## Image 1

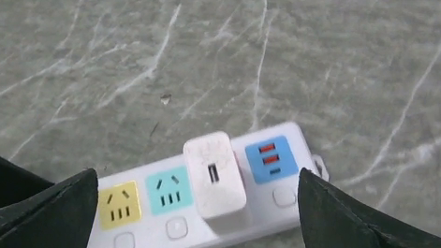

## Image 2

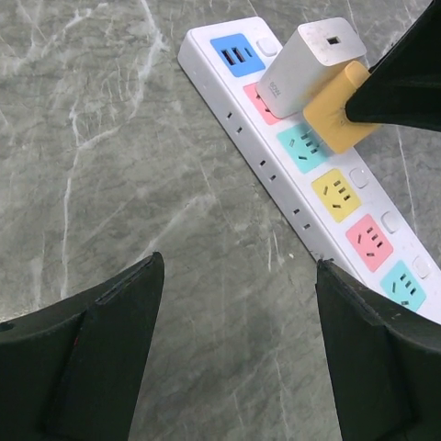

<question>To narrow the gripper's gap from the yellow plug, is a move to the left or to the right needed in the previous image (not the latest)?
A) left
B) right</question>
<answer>A</answer>
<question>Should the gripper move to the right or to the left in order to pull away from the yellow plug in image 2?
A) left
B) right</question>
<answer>A</answer>
